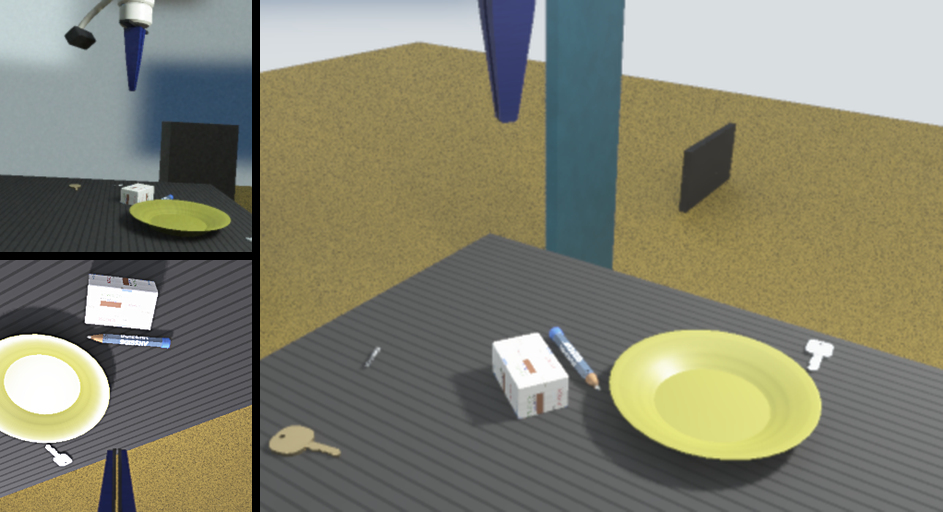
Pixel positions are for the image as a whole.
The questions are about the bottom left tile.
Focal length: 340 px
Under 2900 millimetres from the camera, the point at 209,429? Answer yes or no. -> yes
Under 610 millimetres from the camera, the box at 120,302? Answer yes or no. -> yes
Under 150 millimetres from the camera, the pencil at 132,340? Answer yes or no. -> no
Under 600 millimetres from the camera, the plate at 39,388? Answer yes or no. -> yes
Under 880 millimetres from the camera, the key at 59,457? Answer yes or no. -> yes
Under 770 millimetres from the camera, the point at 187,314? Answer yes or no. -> yes
